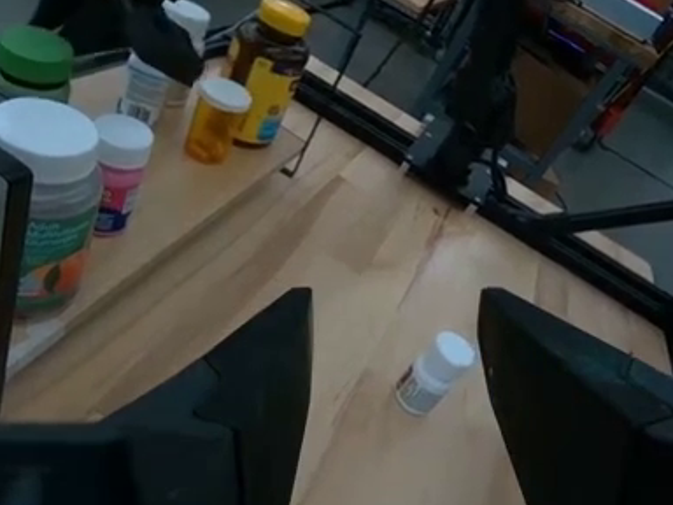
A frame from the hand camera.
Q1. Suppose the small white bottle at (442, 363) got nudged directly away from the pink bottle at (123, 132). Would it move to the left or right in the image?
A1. right

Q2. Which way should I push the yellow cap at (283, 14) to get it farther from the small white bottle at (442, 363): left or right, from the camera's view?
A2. left

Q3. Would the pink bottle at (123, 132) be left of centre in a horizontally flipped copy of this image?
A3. no

